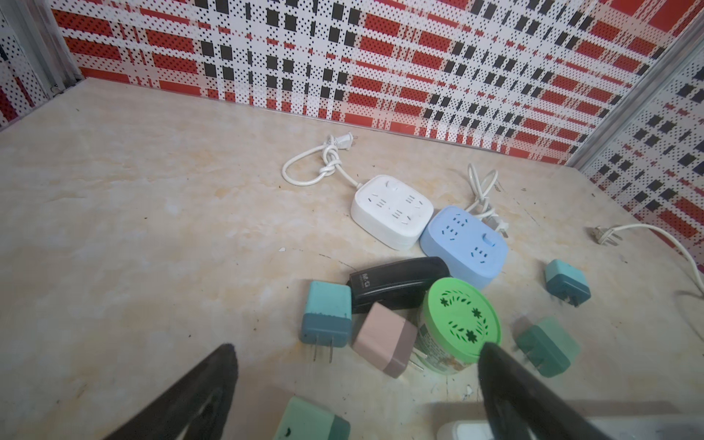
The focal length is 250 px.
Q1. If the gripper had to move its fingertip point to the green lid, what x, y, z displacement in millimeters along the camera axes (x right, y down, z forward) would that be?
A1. (91, 33, 116)

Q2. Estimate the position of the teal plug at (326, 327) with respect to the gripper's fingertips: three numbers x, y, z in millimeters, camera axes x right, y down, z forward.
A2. (-25, 34, 109)

